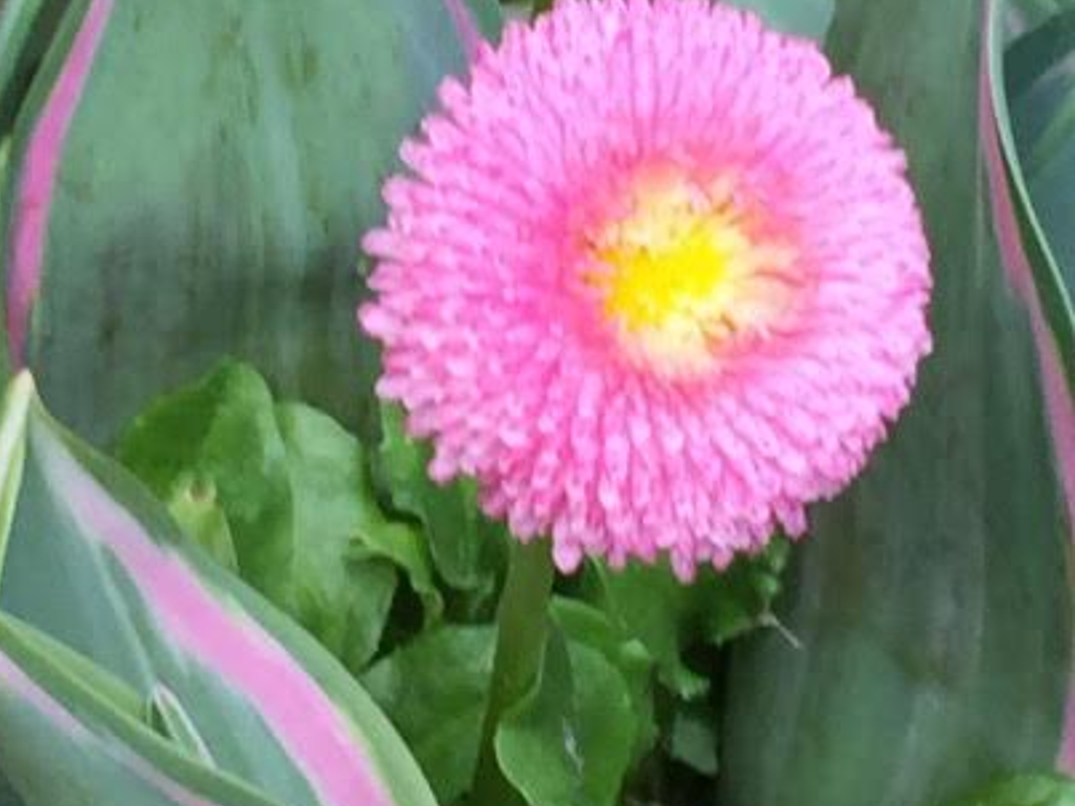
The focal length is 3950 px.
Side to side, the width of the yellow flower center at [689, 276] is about 15 mm.
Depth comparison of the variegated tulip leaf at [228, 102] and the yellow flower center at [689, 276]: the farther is the variegated tulip leaf.
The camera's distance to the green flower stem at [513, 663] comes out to 335 mm.
